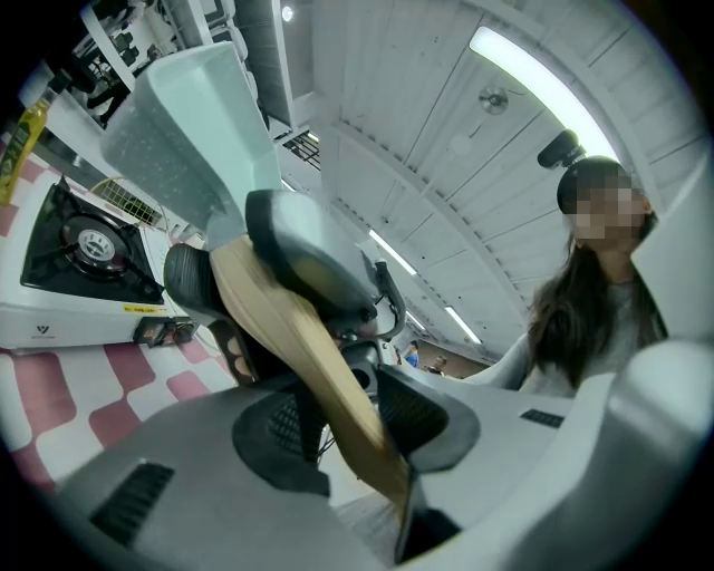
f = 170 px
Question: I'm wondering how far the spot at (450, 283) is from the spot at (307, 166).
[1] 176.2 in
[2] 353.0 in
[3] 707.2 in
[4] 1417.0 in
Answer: 1

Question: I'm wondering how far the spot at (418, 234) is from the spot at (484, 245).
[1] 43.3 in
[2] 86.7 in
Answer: 1

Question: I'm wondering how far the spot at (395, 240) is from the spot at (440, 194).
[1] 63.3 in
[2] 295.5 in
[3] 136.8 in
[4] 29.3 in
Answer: 1

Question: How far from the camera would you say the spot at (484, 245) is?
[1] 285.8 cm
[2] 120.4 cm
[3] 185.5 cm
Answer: 3

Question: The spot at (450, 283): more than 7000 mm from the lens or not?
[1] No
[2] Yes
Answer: 1

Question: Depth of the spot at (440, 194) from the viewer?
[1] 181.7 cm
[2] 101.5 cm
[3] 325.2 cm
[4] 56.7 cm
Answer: 1

